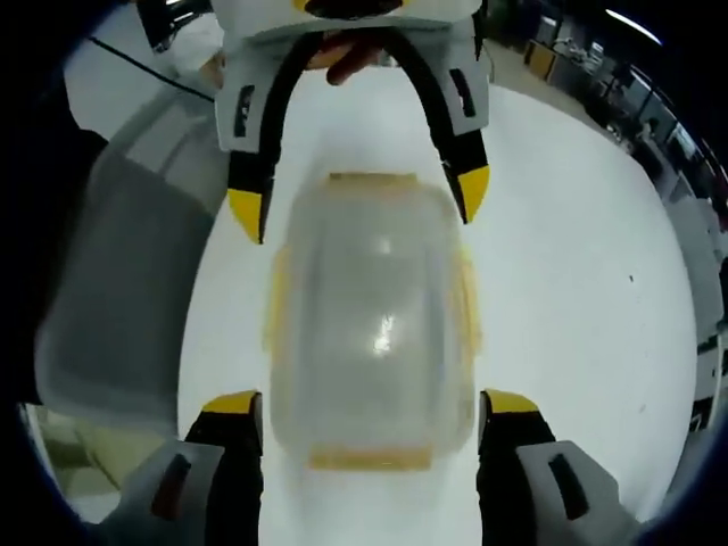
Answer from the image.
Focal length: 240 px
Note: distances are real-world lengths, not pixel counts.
Q1. What's the as-the-crow-flies distance from pixel (425, 341) to pixel (502, 228)?
A1. Just about 147 millimeters.

Q2. farther from camera: pixel (462, 338) or pixel (443, 156)?
A2. Pixel (462, 338) is deeper.

Q3. In this picture, how far from the camera is pixel (425, 341)?
A3. Pixel (425, 341) sits about 187 millimeters away.

Q4. I'd like to know which is nearer the camera: pixel (327, 228) or pixel (453, 406).
A4. Pretty sure it's pixel (453, 406).

Q5. distance from camera to pixel (223, 204)?
A5. The camera is 244 millimeters from pixel (223, 204).

Q6. Depth to pixel (502, 228), please.
A6. Depth: 223 millimeters.

